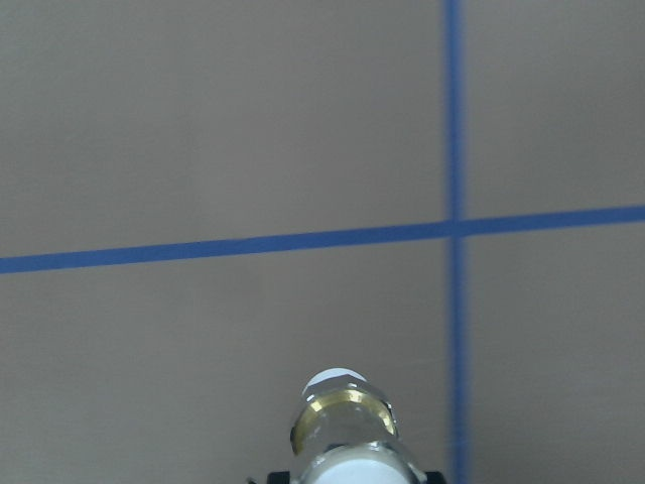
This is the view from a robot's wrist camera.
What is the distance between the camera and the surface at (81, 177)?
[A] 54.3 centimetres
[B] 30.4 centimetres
B

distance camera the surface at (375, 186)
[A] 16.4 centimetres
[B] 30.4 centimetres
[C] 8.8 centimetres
B

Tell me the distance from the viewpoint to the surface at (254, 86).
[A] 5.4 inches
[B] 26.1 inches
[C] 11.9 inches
C

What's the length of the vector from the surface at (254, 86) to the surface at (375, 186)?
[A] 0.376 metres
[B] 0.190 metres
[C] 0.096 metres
C

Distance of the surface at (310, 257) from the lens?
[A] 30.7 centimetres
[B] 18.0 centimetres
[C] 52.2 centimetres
A

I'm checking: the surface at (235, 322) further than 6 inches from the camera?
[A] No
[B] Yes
B

